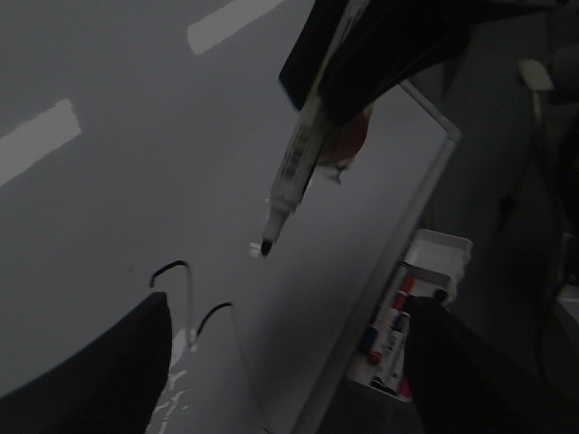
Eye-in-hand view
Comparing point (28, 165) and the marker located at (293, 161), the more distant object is point (28, 165).
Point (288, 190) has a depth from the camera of eighteen centimetres.
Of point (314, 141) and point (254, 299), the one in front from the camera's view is point (314, 141).
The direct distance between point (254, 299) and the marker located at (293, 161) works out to twenty-one centimetres.
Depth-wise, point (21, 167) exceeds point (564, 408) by twenty-four centimetres.
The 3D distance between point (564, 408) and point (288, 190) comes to thirteen centimetres.
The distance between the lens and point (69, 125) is thirty-four centimetres.
